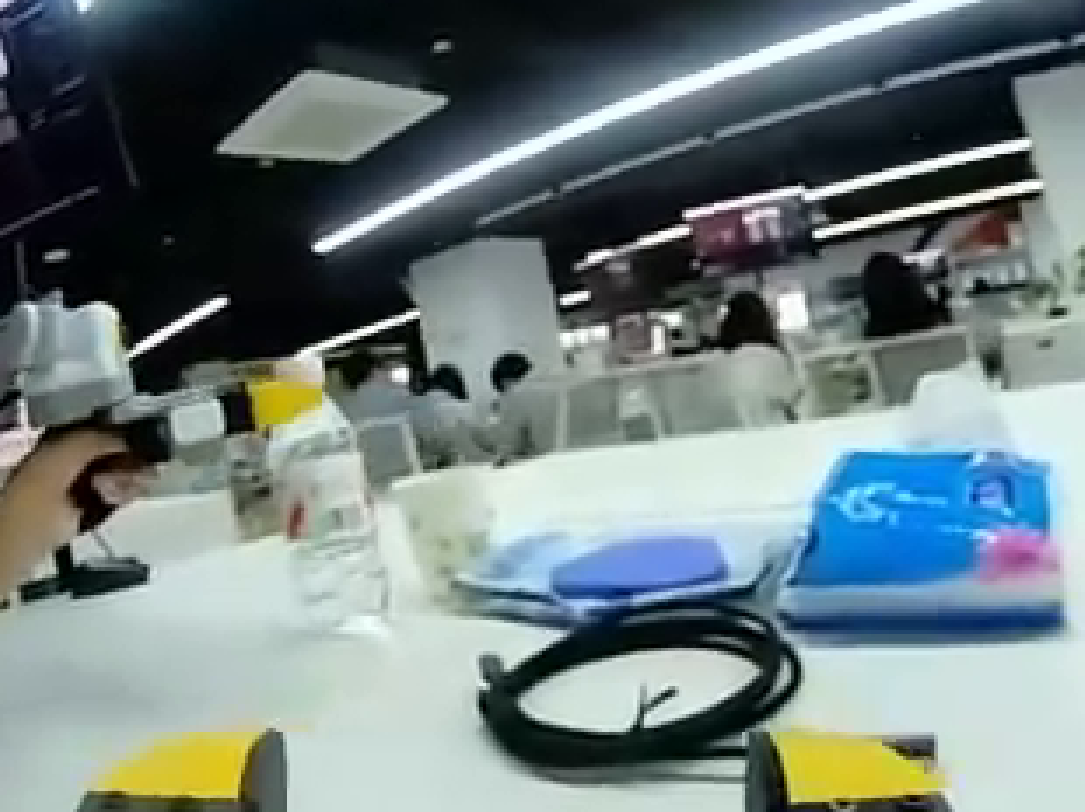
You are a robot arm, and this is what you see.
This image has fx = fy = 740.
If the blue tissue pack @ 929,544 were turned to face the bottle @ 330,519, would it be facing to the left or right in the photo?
left
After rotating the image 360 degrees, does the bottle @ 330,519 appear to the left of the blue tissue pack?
yes
